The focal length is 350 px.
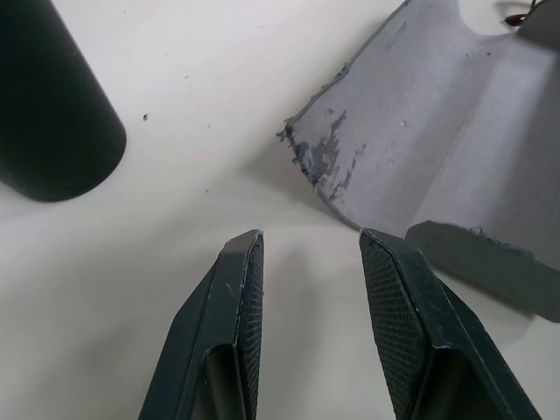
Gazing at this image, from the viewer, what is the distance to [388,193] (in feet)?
0.489

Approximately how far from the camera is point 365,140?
15.5 cm

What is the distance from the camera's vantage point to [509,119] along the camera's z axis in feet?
0.548

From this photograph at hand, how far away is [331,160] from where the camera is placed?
0.141 m

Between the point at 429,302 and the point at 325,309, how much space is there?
0.056m

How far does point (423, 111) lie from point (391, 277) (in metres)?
0.126

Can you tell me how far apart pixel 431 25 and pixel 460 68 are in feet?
0.095

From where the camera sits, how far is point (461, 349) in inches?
2.33

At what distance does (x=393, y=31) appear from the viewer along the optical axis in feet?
0.552

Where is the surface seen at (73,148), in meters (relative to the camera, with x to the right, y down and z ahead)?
(-0.087, -0.026, 0.145)

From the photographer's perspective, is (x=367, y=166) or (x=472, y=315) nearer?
(x=472, y=315)

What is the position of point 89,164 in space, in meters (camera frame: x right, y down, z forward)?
(-0.086, -0.021, 0.154)

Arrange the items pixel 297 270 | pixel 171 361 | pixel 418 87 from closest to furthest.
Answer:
pixel 171 361 < pixel 297 270 < pixel 418 87

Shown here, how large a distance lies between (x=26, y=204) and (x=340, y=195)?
0.479 feet

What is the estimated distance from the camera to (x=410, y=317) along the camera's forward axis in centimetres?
6.6

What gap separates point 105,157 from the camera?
0.160m

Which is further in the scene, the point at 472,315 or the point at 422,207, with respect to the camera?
the point at 422,207

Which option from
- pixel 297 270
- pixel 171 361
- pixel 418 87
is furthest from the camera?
pixel 418 87

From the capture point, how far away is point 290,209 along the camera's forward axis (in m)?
0.146

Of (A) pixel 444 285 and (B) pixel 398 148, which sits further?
(B) pixel 398 148

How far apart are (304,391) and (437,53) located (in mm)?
184

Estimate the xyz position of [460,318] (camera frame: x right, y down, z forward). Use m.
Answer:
(0.034, 0.020, 0.065)

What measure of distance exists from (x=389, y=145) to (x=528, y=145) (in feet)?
0.210
